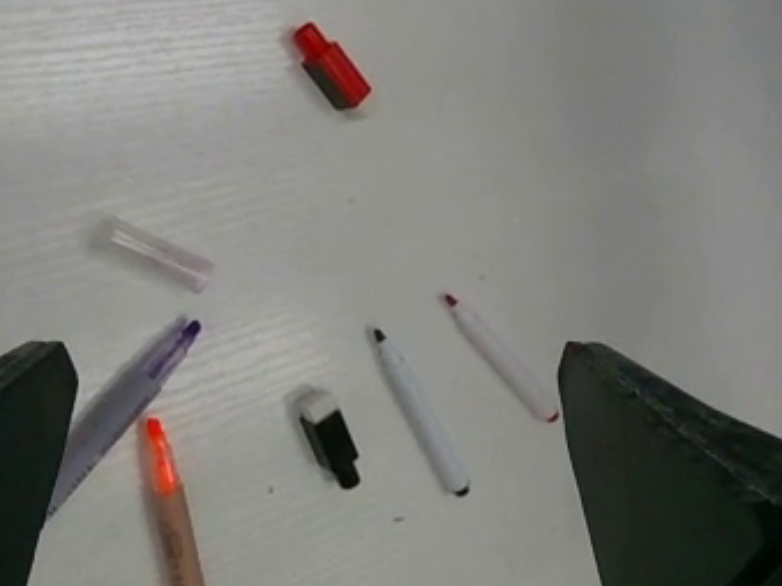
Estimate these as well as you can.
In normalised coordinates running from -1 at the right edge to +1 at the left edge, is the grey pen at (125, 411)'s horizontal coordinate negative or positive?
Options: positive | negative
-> positive
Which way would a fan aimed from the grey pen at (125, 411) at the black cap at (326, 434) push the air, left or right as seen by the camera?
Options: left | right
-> right
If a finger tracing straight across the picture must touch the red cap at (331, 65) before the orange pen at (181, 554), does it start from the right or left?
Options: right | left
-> right
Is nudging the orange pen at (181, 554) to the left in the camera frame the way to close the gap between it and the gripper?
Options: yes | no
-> no
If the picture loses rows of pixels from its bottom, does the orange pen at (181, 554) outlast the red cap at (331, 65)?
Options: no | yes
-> no
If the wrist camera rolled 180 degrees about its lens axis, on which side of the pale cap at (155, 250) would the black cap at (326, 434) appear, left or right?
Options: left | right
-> left
